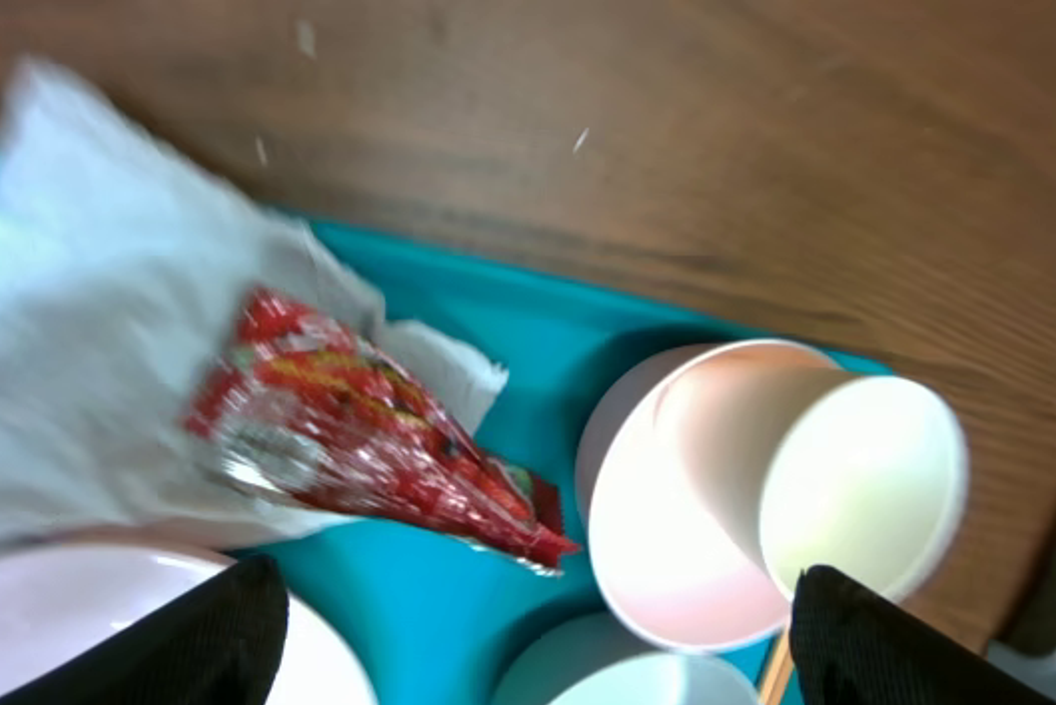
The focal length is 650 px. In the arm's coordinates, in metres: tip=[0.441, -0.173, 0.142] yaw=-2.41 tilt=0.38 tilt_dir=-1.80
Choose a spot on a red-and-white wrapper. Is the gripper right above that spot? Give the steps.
Red-and-white wrapper: at (372, 428)
Where the gripper would land: (419, 378)
Gap right in the image ≈ -0.016 m
Gap up in the image ≈ -0.013 m
Image right, in the arm's axes = (cos(yaw), sin(yaw)) = (cos(-2.41), sin(-2.41)) = (-0.744, -0.668)
Image up, in the arm's axes = (-sin(yaw), cos(yaw)) = (0.668, -0.744)
Move = gap right * image right + gap up * image up = -0.016 * (-0.744, -0.668) + (-0.013) * (0.668, -0.744) = (0.003, 0.020) m
Goal = tip + move = (0.441, -0.173) + (0.003, 0.020) = (0.444, -0.153) m
Distance to move = sqrt(0.003^2 + 0.020^2) = 0.02022 m
Lined up (within 0.02 m)? 0.02022 >= 0.02, so no
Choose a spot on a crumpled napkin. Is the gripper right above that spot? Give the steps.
Crumpled napkin: at (82, 320)
Where the gripper would land: (419, 378)
Gap right in the image ≈ -0.097 m
Gap up in the image ≈ 0.020 m
Image right, in the arm's axes = (cos(yaw), sin(yaw)) = (cos(-2.41), sin(-2.41)) = (-0.744, -0.668)
Image up, in the arm's axes = (-sin(yaw), cos(yaw)) = (0.668, -0.744)
Move = gap right * image right + gap up * image up = -0.097 * (-0.744, -0.668) + 0.020 * (0.668, -0.744) = (0.086, 0.050) m
Goal = tip + move = (0.441, -0.173) + (0.086, 0.050) = (0.527, -0.123) m
Distance to move = sqrt(0.086^2 + 0.050^2) = 0.099 m
Lined up (within 0.02 m)? 0.099 >= 0.02, so no
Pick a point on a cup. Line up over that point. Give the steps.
Cup: at (865, 490)
Where the gripper would land: (419, 378)
Gap right in the image ≈ 0.123 m
Gap up in the image ≈ -0.027 m
Image right, in the arm's axes = (cos(yaw), sin(yaw)) = (cos(-2.41), sin(-2.41)) = (-0.744, -0.668)
Image up, in the arm's axes = (-sin(yaw), cos(yaw)) = (0.668, -0.744)
Move = gap right * image right + gap up * image up = 0.123 * (-0.744, -0.668) + (-0.027) * (0.668, -0.744) = (-0.110, -0.062) m
Goal = tip + move = (0.441, -0.173) + (-0.110, -0.062) = (0.331, -0.235) m
Distance to move = sqrt((-0.110)^2 + (-0.062)^2) = 0.126 m
Lined up already (within 0.02 m)? 0.126 >= 0.02, so no
